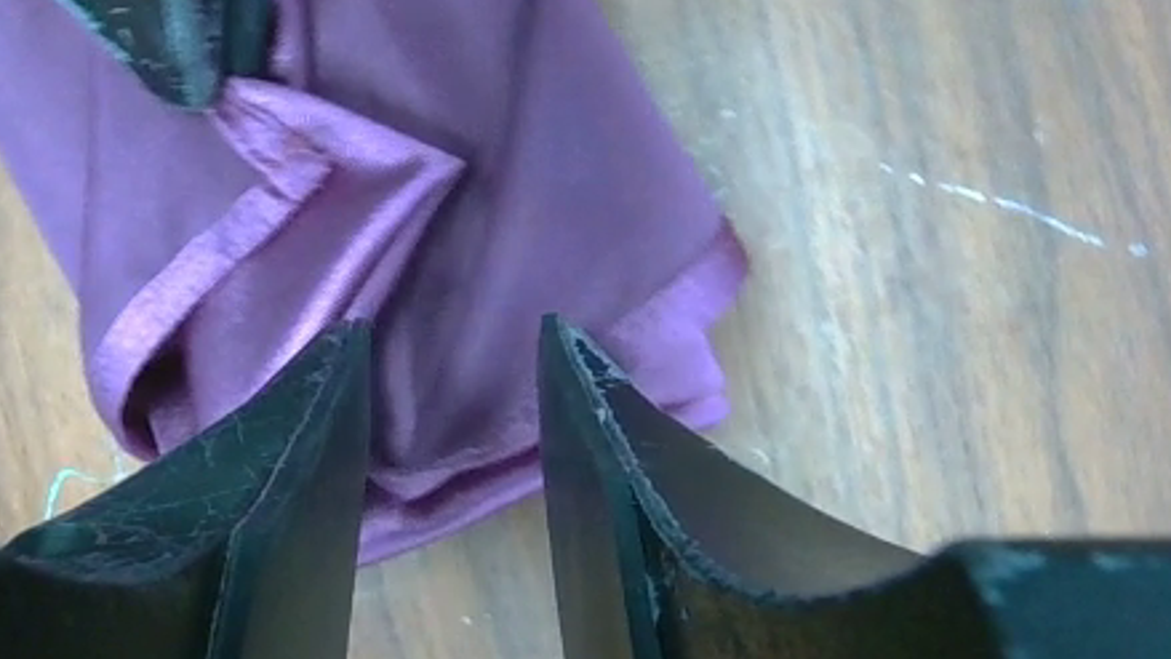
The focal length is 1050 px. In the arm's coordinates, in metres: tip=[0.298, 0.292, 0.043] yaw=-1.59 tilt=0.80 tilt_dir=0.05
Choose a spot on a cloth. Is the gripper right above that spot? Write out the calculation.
Cloth: pixel (452, 166)
Where the gripper would land: (456, 325)
Offset right in the picture ~ 0.000 m
Offset up in the picture ~ 0.025 m
Picture right, in the arm's axes = (cos(yaw), sin(yaw)) = (cos(-1.59), sin(-1.59)) = (-0.019, -1.000)
Picture up, in the arm's axes = (-sin(yaw), cos(yaw)) = (1.000, -0.019)
Move = offset right * picture right + offset up * picture up = 0.000 * (-0.019, -1.000) + 0.025 * (1.000, -0.019) = (0.025, 0.000) m
Goal = tip + move = (0.298, 0.292) + (0.025, 0.000) = (0.323, 0.292) m
Distance to move = sqrt(0.025**2 + 0.000**2) = 0.025 m
Lined up (within 0.02 m)? 0.025 >= 0.02, so no
